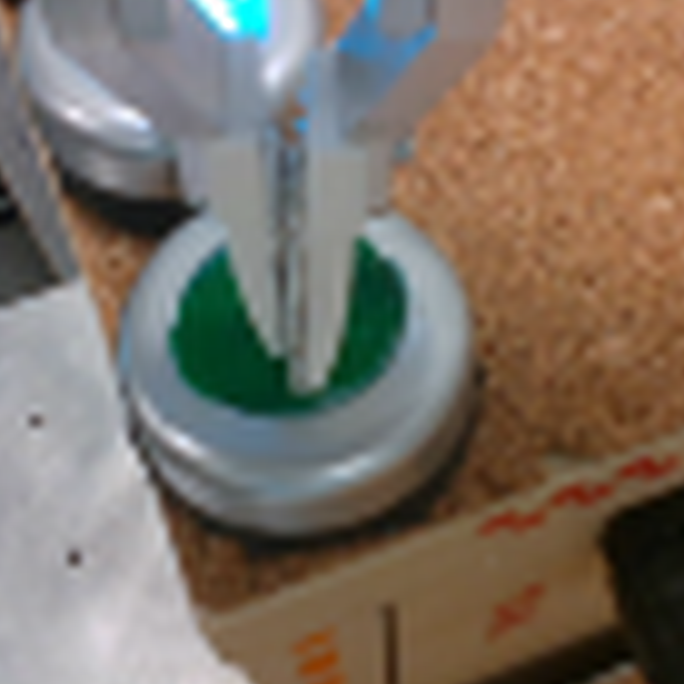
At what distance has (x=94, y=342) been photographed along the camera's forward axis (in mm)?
737

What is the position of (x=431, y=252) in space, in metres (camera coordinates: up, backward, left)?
(0.017, -0.199, -0.017)

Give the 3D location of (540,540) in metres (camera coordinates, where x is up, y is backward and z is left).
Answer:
(-0.047, -0.250, -0.047)

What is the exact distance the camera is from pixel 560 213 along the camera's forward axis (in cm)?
24.1

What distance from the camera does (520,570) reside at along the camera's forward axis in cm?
27.3

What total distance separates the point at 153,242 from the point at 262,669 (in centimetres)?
10.4

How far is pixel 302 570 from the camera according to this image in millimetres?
207

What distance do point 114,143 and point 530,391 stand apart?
0.333 ft

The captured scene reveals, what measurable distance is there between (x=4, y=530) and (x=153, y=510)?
0.097 m

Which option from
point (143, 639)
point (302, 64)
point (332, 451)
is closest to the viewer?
point (332, 451)

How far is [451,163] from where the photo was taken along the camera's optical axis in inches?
9.84

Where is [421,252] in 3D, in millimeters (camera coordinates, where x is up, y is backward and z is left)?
(17, -198, -15)

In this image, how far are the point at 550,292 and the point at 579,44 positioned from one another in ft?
0.241

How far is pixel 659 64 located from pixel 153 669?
49.8 centimetres

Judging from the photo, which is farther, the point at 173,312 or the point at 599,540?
the point at 599,540

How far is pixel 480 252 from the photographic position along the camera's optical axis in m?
0.238

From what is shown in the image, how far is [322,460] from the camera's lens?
0.183 m

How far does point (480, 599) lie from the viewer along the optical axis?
290mm

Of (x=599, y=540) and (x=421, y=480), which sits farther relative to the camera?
(x=599, y=540)

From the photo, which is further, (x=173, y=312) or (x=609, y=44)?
(x=609, y=44)

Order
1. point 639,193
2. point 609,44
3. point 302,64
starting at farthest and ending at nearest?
point 609,44 → point 639,193 → point 302,64

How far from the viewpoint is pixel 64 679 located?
63.5 centimetres

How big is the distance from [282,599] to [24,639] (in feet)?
1.608
